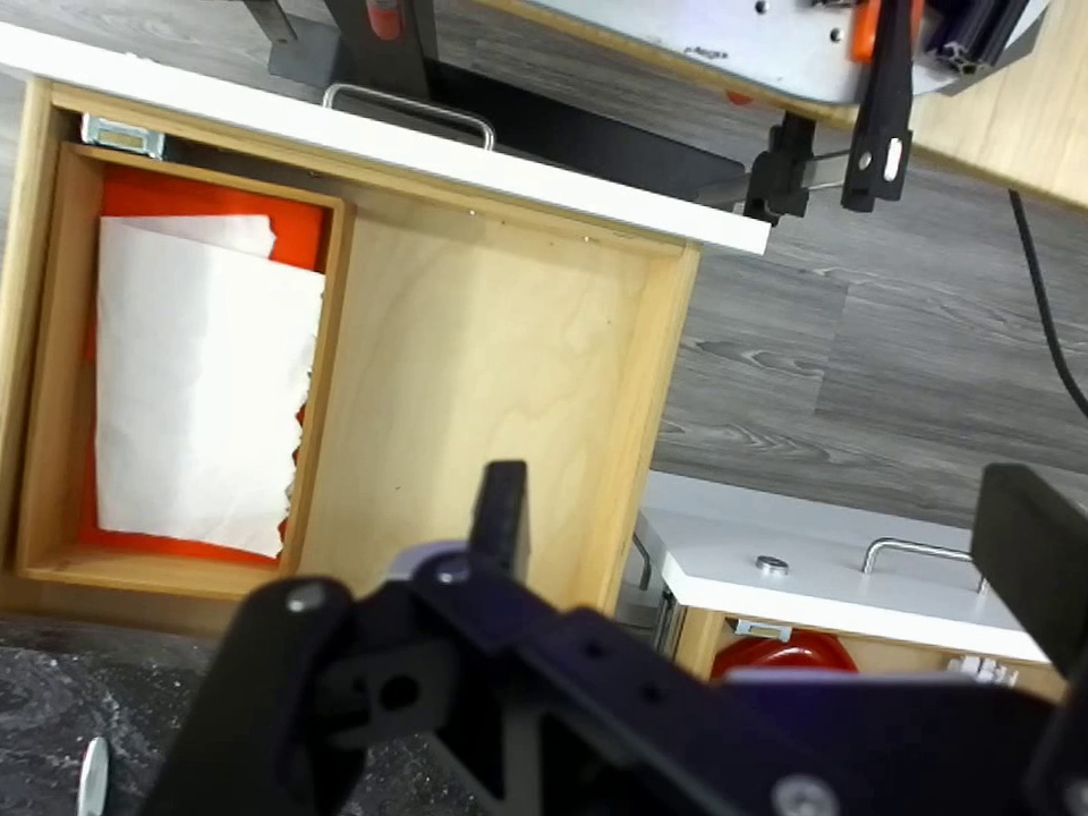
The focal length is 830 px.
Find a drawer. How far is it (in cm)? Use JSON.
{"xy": [507, 298], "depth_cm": 57.7}
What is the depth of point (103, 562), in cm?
52.1
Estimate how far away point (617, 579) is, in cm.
54.7
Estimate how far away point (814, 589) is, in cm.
56.1
